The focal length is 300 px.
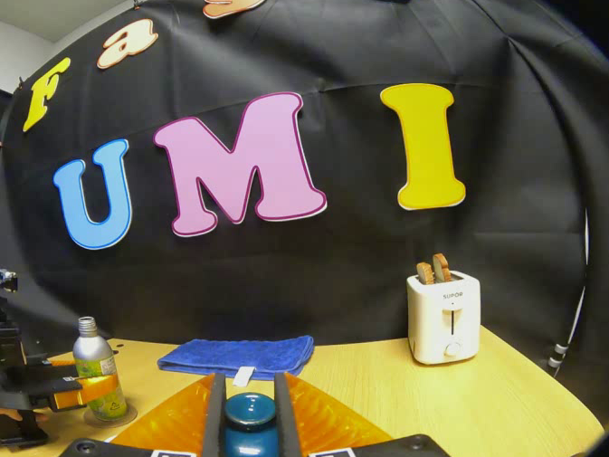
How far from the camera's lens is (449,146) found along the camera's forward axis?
1.856 ft

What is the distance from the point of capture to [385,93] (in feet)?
1.918

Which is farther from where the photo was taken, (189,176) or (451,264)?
(189,176)

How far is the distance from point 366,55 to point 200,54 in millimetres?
475

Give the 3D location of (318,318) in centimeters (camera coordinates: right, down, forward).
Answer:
(3.8, 24.0, 66.6)

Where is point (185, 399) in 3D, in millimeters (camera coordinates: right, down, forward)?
(-47, 82, 96)

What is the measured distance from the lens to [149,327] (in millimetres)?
739

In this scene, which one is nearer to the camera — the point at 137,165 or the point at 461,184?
the point at 461,184

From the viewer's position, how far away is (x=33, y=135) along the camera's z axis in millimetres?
778

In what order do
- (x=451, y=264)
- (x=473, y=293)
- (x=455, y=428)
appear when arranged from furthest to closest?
(x=451, y=264) > (x=473, y=293) > (x=455, y=428)

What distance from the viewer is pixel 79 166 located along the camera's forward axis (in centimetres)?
72.2

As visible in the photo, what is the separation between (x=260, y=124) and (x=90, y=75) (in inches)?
32.49

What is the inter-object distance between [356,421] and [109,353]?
1.357ft

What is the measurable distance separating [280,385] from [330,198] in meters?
0.540

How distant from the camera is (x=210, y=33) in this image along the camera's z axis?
682 mm

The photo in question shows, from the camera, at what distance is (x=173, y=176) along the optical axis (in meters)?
0.684

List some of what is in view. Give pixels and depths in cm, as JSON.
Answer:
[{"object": "teacup lid", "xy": [249, 433], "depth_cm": 8.6}]

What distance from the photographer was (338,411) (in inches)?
3.66
